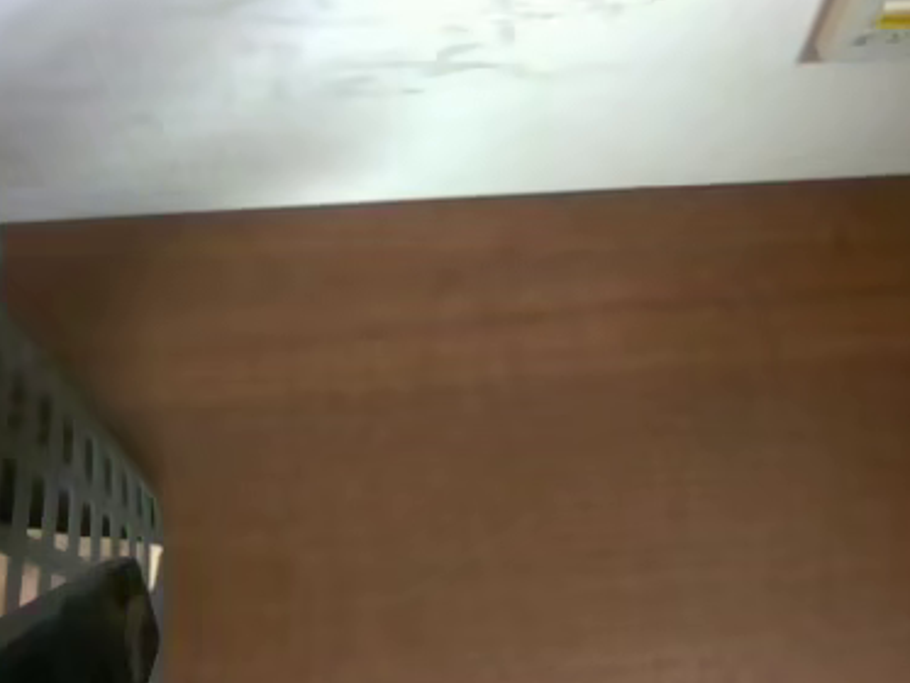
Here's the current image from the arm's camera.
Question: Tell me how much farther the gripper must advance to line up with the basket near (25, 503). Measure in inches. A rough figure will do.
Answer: 6 in

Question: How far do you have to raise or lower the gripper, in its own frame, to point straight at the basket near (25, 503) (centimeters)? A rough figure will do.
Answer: Down by 11 cm

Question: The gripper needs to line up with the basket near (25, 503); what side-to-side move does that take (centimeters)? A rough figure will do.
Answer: Left by 19 cm

